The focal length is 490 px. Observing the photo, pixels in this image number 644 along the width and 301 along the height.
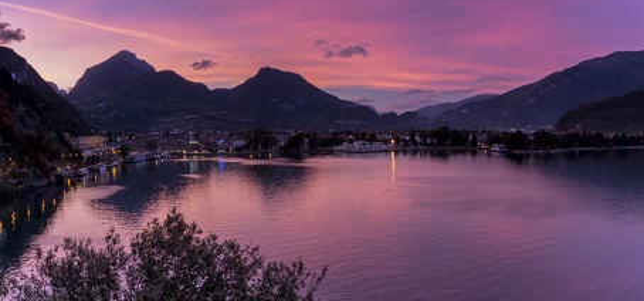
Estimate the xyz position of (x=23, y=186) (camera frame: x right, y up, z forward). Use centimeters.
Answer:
(-4440, -540, 7008)

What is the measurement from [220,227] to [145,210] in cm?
1367

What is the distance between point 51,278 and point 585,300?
30631 millimetres

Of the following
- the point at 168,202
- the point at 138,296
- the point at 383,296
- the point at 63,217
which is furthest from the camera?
the point at 168,202

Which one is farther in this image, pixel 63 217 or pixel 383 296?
pixel 63 217

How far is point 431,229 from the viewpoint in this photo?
51433 mm

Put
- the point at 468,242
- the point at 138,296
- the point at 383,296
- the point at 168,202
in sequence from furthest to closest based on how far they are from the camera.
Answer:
the point at 168,202
the point at 468,242
the point at 383,296
the point at 138,296

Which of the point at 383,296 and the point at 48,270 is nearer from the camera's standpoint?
the point at 48,270

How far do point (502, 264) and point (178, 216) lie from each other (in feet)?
101

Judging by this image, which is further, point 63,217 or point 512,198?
point 512,198

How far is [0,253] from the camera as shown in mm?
38498

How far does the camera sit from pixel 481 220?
55.9 m

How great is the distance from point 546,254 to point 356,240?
16.1 metres

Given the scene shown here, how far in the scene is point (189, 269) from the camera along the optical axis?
13749 millimetres

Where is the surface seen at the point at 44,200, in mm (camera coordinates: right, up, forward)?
(-38235, -6963, 65217)

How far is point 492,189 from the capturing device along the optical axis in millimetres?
82213

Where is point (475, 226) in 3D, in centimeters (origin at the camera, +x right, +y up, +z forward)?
(1611, -797, 5298)

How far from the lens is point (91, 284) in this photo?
43.3ft

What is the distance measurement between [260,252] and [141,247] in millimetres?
26452

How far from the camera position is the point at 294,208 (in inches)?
2511

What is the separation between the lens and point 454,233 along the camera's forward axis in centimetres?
4952

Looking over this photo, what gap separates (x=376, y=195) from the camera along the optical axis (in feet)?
249

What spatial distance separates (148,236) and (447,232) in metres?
40.4
